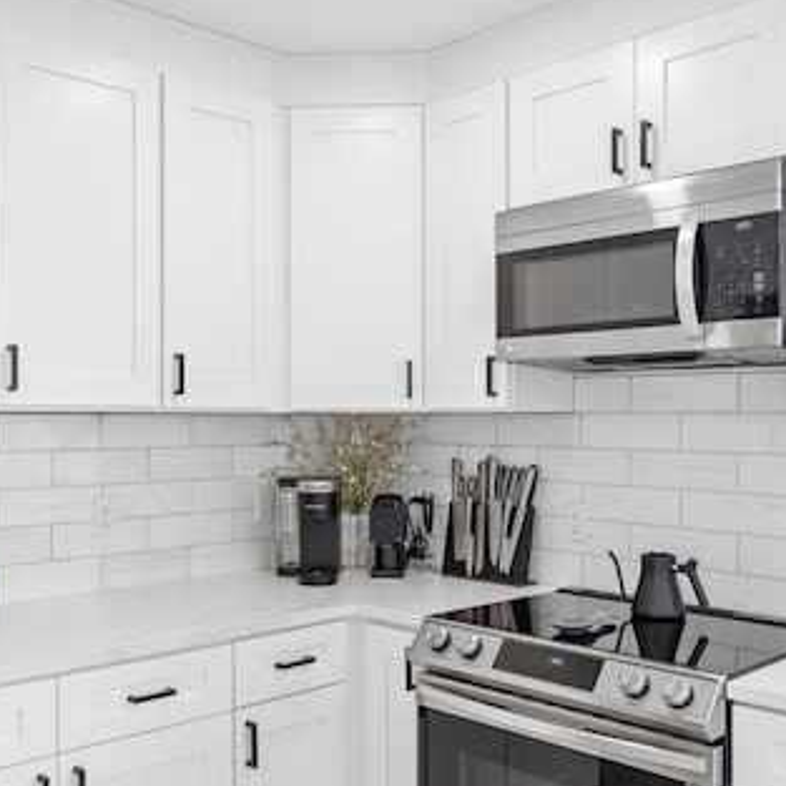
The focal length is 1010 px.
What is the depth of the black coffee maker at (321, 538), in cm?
305.1
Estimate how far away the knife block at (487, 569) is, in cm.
302.5
